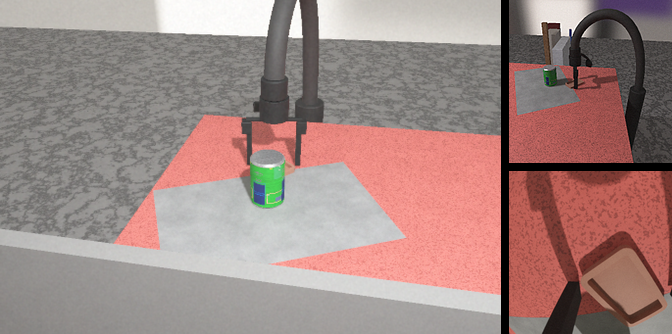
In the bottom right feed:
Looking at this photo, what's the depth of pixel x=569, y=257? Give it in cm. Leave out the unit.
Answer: 12.2
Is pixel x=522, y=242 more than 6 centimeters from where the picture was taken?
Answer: yes
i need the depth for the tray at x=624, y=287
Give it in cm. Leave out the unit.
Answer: 12.0
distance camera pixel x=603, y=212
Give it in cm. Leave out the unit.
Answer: 10.3
